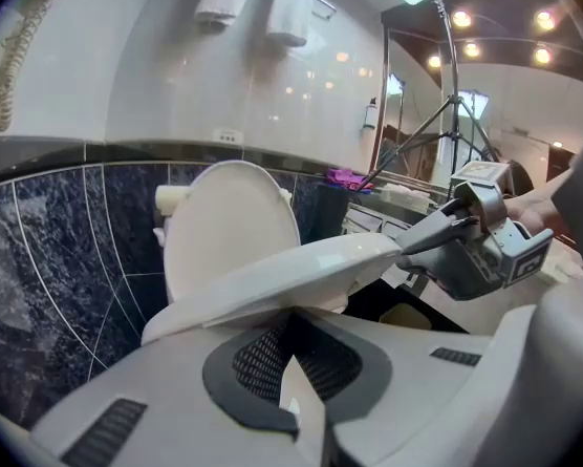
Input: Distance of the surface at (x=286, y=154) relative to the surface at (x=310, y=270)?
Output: ~571 millimetres.
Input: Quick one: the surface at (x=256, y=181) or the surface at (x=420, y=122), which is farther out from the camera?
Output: The surface at (x=420, y=122).
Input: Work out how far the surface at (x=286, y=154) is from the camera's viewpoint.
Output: ~563 millimetres.
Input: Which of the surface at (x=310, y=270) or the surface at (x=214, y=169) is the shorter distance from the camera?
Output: The surface at (x=310, y=270).
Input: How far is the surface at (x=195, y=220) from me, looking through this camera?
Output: ~319 millimetres.
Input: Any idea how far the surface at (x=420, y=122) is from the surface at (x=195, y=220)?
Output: ~1462 millimetres.
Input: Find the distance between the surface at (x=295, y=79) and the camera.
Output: ~447 millimetres.
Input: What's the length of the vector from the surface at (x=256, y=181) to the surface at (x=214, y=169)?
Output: ~102 millimetres.
